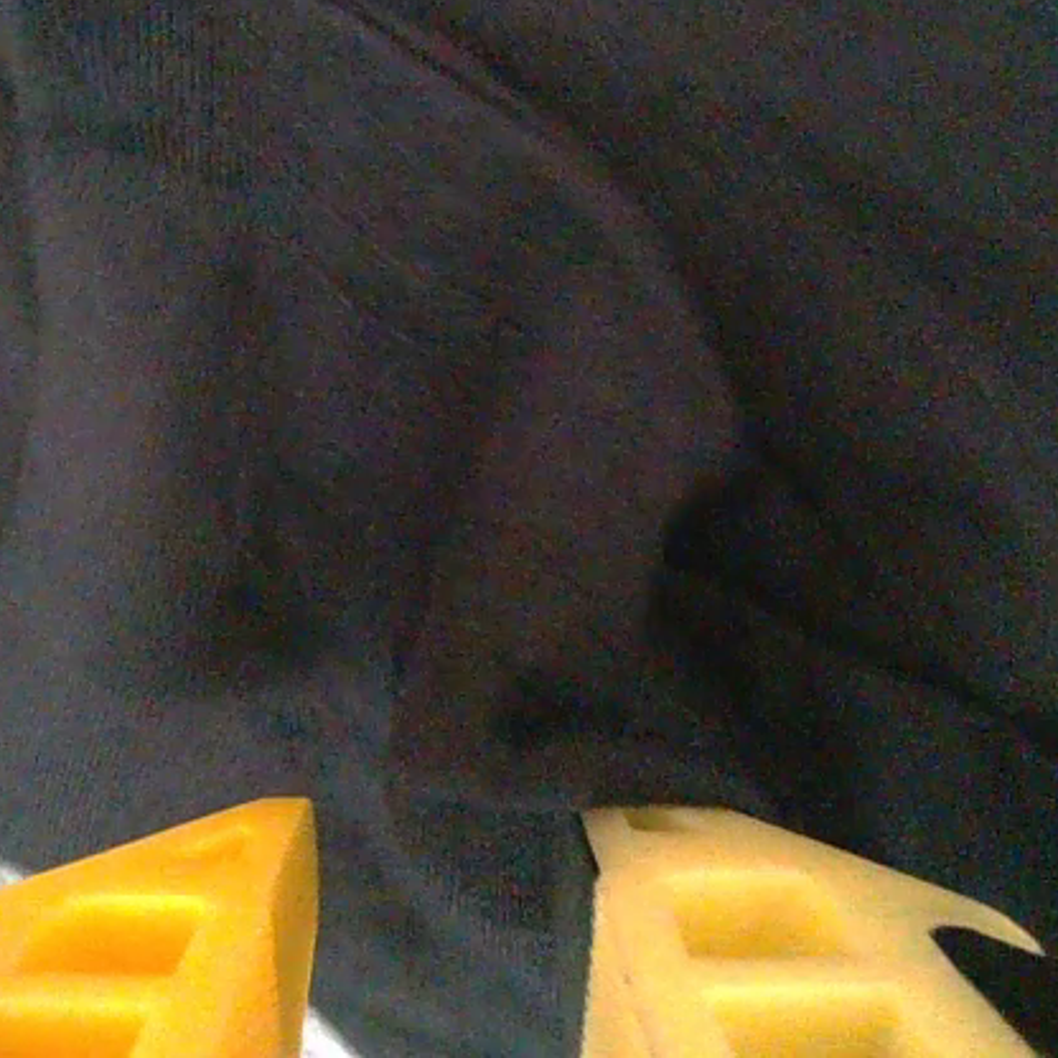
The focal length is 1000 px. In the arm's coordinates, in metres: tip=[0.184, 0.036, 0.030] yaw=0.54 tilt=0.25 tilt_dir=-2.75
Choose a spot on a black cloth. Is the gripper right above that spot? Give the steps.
Black cloth: at (466, 344)
Spot straight below the gripper: (434, 807)
Gap right in the picture ≈ 0.000 m
Gap up in the picture ≈ 0.042 m
Picture right, in the arm's axes = (cos(yaw), sin(yaw)) = (cos(0.54), sin(0.54)) = (0.858, 0.514)
Picture up, in the arm's axes = (-sin(yaw), cos(yaw)) = (-0.514, 0.858)
Move = gap right × picture right + gap up × picture up = 0.000 × (0.858, 0.514) + 0.042 × (-0.514, 0.858) = (-0.022, 0.036) m
New position = tip + move = (0.184, 0.036) + (-0.022, 0.036) = (0.162, 0.072) m
Length of the move = √((-0.022)² + 0.036²) = 0.042 m
Lined up (within 0.02 m)? 0.042 ≥ 0.02, so no
